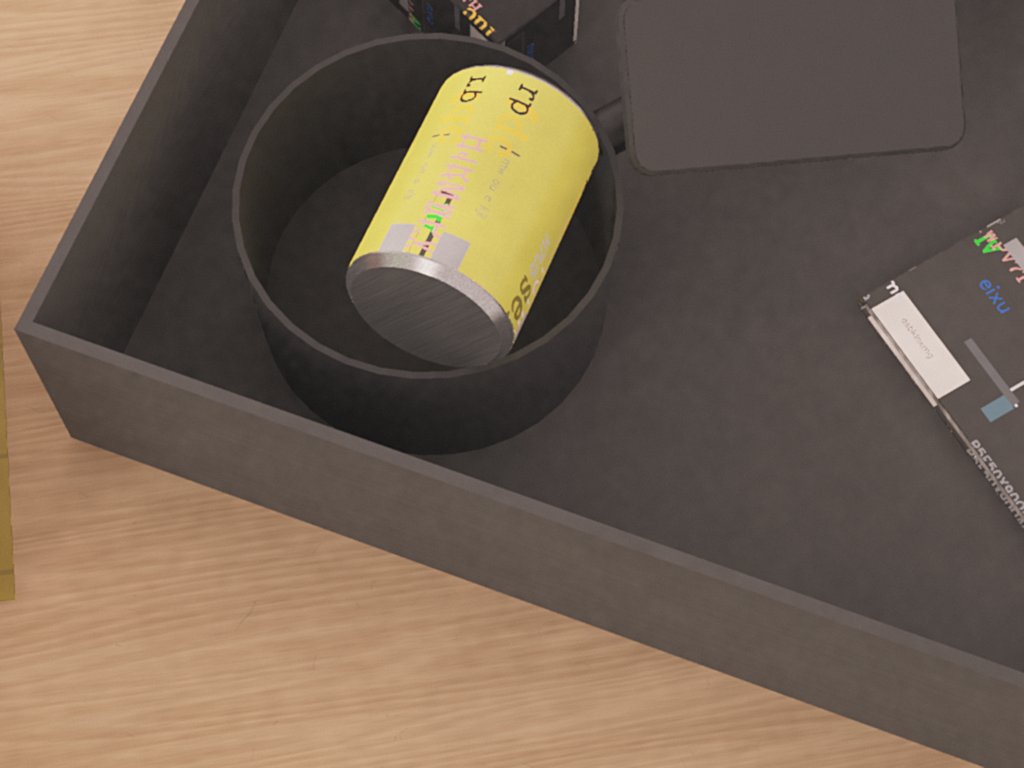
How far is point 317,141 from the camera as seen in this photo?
0.931 m

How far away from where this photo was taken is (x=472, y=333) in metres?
0.803

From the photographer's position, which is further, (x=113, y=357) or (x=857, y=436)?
(x=857, y=436)

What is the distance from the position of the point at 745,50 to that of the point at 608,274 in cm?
11.4

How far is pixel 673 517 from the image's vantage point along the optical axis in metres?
0.904

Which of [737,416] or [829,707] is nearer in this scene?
[829,707]

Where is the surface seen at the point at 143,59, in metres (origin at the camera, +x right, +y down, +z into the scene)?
(-0.186, -0.164, 1.001)

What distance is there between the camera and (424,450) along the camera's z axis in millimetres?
908

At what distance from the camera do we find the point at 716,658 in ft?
2.829

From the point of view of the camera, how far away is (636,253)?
0.957 meters

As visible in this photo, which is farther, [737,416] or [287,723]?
[737,416]

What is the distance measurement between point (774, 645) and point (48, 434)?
350mm

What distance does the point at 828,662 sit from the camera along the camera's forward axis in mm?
812

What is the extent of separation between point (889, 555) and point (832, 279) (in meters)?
0.140

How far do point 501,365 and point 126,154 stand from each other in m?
0.186

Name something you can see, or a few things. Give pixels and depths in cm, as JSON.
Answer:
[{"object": "can", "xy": [474, 216], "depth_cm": 78.9}]

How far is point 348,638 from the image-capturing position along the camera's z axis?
883mm

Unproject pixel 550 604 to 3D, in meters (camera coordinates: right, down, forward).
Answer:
(0.017, 0.098, 0.880)
